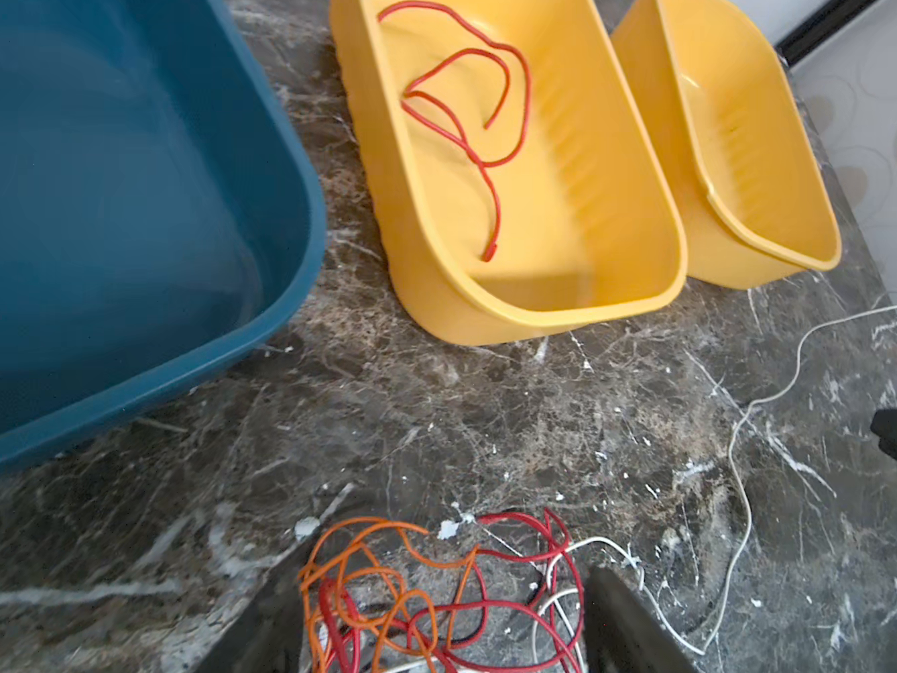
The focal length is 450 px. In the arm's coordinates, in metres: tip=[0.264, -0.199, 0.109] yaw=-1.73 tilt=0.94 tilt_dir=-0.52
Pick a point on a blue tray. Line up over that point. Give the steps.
Blue tray: pixel (65, 211)
Where the gripper would land: (324, 573)
Offset right in the image ≈ -0.113 m
Offset up in the image ≈ 0.122 m
Image right, in the arm's axes = (cos(yaw), sin(yaw)) = (cos(-1.73), sin(-1.73)) = (-0.159, -0.987)
Image up, in the arm's axes = (-sin(yaw), cos(yaw)) = (0.987, -0.159)
Move = offset right · image right + offset up · image up = -0.113 · (-0.159, -0.987) + 0.122 · (0.987, -0.159) = (0.138, 0.092) m
Target = tip + move = (0.264, -0.199) + (0.138, 0.092) = (0.402, -0.107) m
Length of the move = √(0.138² + 0.092²) = 0.166 m
Lined up to begin with (within 0.02 m)? 0.166 ≥ 0.02, so no
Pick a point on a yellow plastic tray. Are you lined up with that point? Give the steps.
Yellow plastic tray: pixel (592, 253)
Where the gripper would land: (324, 573)
Offset right in the image ≈ 0.151 m
Offset up in the image ≈ 0.169 m
Image right, in the arm's axes = (cos(yaw), sin(yaw)) = (cos(-1.73), sin(-1.73)) = (-0.159, -0.987)
Image up, in the arm's axes = (-sin(yaw), cos(yaw)) = (0.987, -0.159)
Move = offset right · image right + offset up · image up = 0.151 · (-0.159, -0.987) + 0.169 · (0.987, -0.159) = (0.143, -0.176) m
Target = tip + move = (0.264, -0.199) + (0.143, -0.176) = (0.407, -0.375) m
Length of the move = √(0.143² + (-0.176)²) = 0.227 m
Lined up (within 0.02 m)? 0.227 ≥ 0.02, so no
